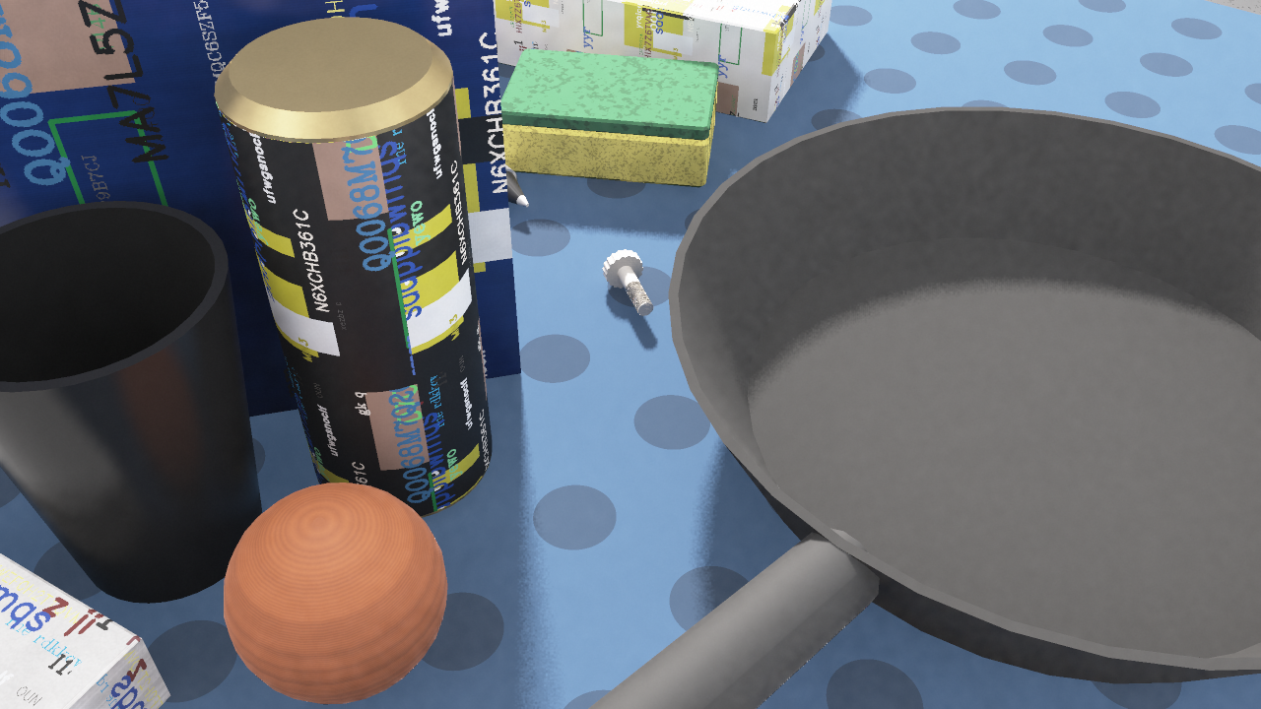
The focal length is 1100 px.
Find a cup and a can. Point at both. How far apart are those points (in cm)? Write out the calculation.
Cup: at (138, 421), depth ≈ 25.0 cm
Can: at (365, 250), depth ≈ 25.3 cm
Gap in the image plane ≈ 6.4 cm
Depth gap = 25.3 - 25.0 = 0.3 cm
Straight-line distance = sqrt(gap in the image plane^2 + depth gap^2) = sqrt(6.4^2 + 0.3^2) = 6.4 cm
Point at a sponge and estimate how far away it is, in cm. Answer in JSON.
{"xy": [610, 117], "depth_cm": 43.7}
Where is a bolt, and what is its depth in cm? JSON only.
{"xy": [628, 278], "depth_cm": 39.2}
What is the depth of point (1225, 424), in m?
0.350
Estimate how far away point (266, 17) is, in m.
0.269
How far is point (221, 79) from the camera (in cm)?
24.7
